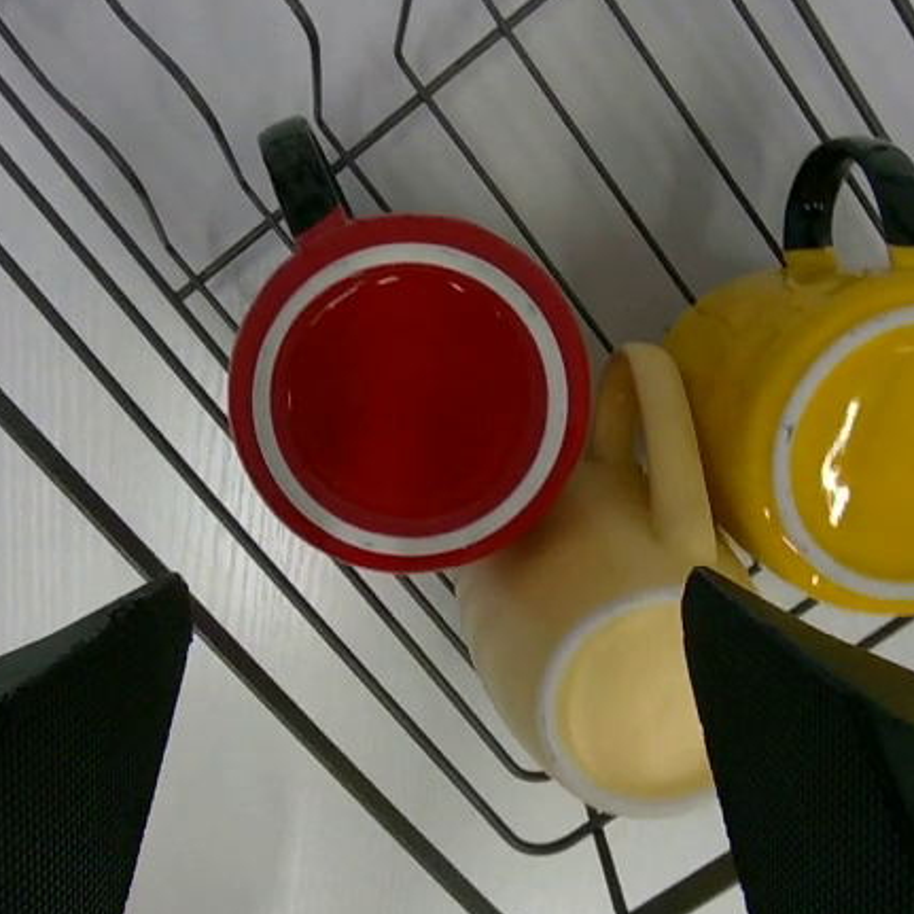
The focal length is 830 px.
Q: To wedge a folded napkin into the gap between the orange-yellow mug at pixel [889, 418] and the red mug at pixel [410, 391], which side of the red mug at pixel [410, 391] should it go against, from the camera's view: left or right?
A) right B) left
A: A
Q: Suppose the red mug at pixel [410, 391] stays put and the orange-yellow mug at pixel [889, 418] is blown away from it. Would the orange-yellow mug at pixel [889, 418] drift to the right in the photo?
A) no B) yes
A: B
Q: Counting pixel rows from the top of the image, which of the red mug at pixel [410, 391] or the pale yellow mug at pixel [569, 609] has the higher row index?
A) the pale yellow mug B) the red mug
A: A
